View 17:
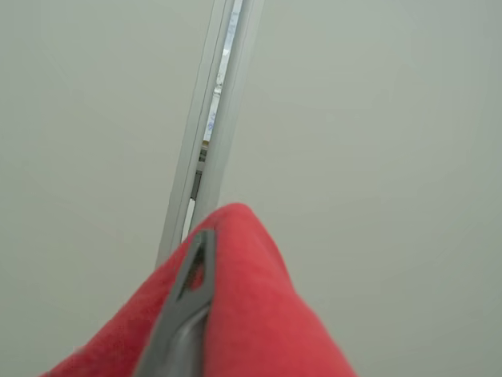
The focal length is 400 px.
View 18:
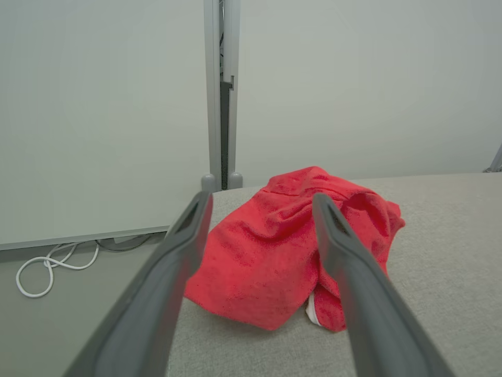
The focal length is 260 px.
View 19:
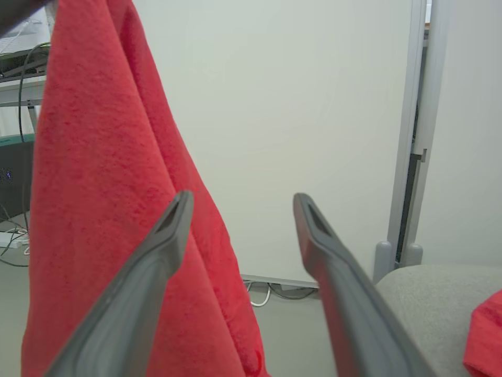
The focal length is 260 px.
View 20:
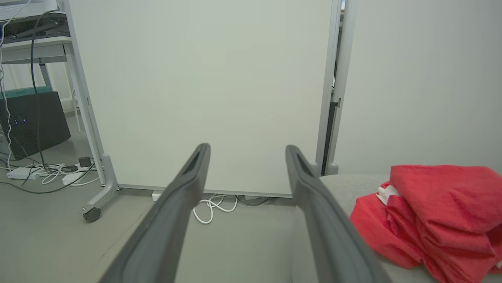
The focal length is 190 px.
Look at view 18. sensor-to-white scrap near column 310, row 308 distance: 216 mm
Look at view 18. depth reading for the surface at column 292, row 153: 758 mm
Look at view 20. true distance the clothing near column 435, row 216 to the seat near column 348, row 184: 233 mm
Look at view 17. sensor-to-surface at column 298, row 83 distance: 660 mm
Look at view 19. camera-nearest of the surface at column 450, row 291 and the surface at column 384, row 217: the surface at column 450, row 291
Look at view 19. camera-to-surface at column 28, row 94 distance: 1002 mm
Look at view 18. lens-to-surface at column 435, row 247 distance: 288 mm
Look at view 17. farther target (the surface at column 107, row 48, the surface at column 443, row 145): the surface at column 443, row 145
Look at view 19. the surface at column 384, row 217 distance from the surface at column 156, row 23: 828 mm
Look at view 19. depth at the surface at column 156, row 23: 687 mm
